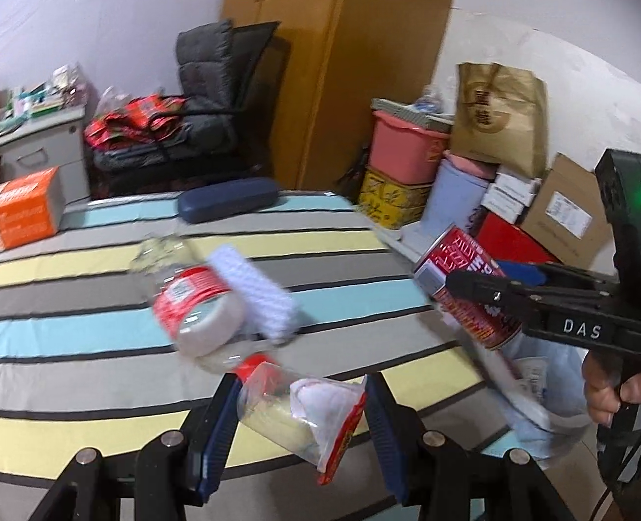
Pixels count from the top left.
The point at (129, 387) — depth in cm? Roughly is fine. 17 cm
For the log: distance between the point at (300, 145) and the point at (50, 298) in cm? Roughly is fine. 80 cm
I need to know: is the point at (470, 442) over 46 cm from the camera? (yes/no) no
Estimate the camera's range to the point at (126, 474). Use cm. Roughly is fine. 5 cm
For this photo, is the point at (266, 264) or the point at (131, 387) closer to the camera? the point at (131, 387)
